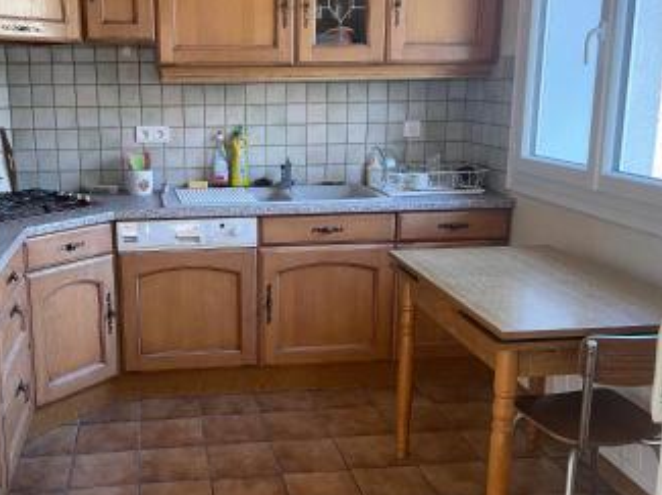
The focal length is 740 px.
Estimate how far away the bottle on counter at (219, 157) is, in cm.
342.5
